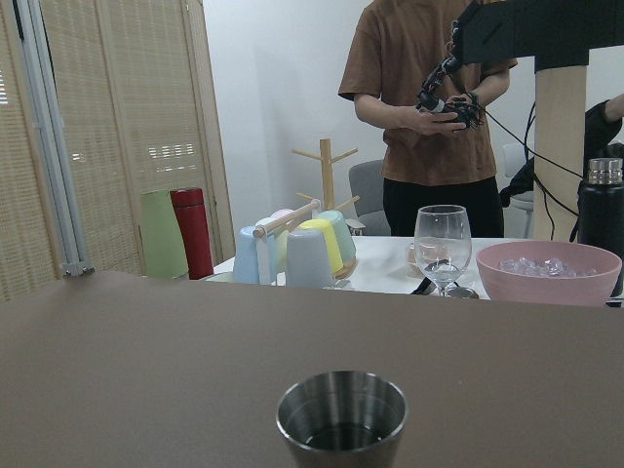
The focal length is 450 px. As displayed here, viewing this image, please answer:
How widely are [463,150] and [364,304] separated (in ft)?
3.365

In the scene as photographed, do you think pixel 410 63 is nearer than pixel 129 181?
Yes

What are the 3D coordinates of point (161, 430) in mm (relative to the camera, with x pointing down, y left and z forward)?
(147, 115, 343)

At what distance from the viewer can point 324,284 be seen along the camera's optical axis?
0.692 m

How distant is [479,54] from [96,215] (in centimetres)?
117.9

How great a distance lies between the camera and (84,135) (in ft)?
4.485

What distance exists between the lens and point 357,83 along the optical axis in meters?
1.469

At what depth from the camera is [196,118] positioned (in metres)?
1.883

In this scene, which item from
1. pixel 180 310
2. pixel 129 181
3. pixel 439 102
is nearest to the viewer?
pixel 180 310

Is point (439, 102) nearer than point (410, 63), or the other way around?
point (439, 102)

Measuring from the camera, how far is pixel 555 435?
301 millimetres

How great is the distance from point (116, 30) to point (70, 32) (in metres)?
0.218

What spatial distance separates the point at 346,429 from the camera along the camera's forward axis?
18.3 cm

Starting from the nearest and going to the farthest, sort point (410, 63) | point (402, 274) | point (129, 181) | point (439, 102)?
point (402, 274), point (439, 102), point (410, 63), point (129, 181)

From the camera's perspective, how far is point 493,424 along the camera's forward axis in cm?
31.7

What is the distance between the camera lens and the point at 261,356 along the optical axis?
1.451 ft

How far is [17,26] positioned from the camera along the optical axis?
66.7cm

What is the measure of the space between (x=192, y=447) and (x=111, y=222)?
1321mm

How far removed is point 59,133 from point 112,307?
31.1 cm

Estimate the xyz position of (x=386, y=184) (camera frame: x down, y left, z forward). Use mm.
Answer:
(-181, -259, 1586)

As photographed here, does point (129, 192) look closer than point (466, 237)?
No

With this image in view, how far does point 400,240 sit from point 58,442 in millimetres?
997

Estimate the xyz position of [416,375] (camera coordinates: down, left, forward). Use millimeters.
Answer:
(119, -89, 386)
